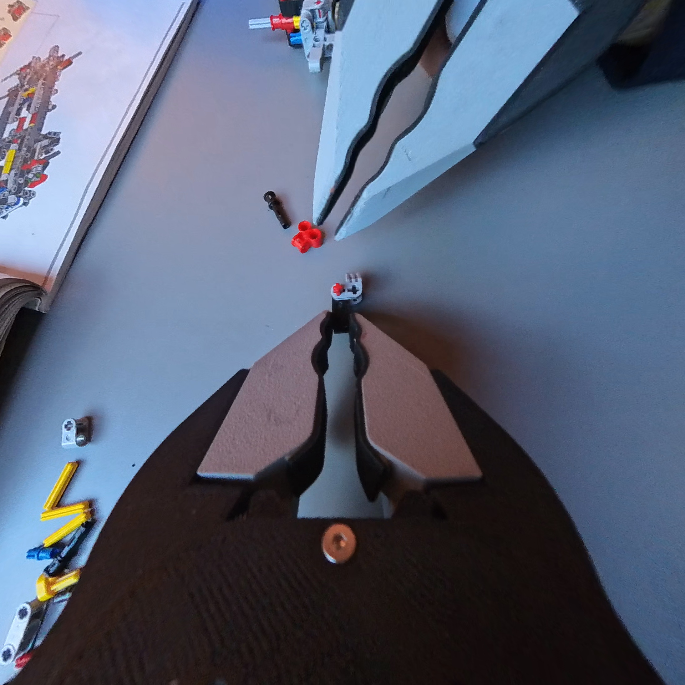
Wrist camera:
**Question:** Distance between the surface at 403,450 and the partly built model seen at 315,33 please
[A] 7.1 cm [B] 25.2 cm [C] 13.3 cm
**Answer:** B

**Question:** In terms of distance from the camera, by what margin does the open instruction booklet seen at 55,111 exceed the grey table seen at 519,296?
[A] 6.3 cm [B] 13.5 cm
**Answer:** A

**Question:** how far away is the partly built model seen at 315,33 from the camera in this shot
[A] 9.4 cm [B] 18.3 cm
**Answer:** B

